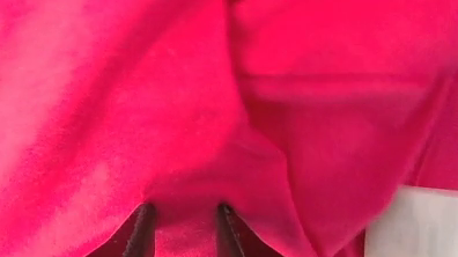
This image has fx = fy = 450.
Prompt: Pushing the pink cloth located at (52, 51) from its right side in the image, would it travel toward the middle or the edge of the photo?
Response: the edge

Prompt: Should a planner that only sees the right half of the picture be able to grasp the pink cloth located at (52, 51)?
Response: no

